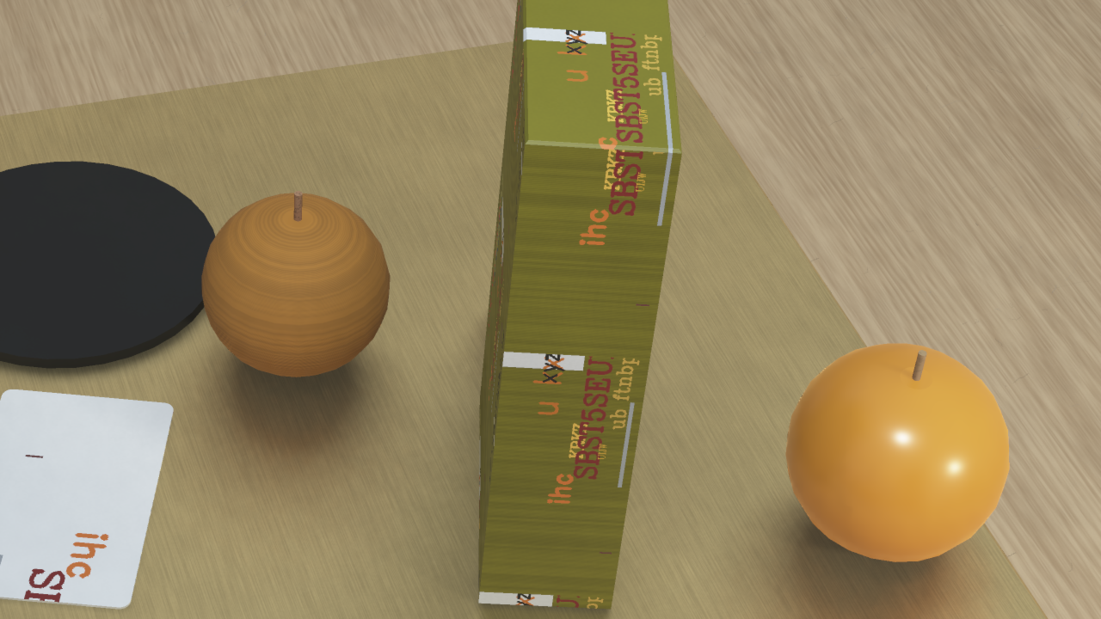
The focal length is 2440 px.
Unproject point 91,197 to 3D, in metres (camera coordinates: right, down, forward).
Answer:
(-0.158, -0.039, 0.841)

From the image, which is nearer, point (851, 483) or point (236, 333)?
point (851, 483)

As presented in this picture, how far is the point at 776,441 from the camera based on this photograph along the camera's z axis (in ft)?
2.578

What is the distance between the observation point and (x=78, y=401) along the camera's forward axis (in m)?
0.771

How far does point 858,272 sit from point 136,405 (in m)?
1.108

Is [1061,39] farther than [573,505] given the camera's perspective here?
Yes

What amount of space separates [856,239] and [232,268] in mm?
1139

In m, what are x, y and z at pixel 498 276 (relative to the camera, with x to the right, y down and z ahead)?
(-0.015, -0.010, 0.708)

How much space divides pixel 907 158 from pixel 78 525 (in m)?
1.282

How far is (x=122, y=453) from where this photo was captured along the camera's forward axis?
29.74 inches

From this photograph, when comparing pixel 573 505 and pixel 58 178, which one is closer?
pixel 573 505

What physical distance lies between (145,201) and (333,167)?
70 mm

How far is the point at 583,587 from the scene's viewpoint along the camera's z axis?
0.719 metres

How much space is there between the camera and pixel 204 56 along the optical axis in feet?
6.389

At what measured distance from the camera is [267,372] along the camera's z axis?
2.589ft

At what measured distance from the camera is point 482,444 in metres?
0.748

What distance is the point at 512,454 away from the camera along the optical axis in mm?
681
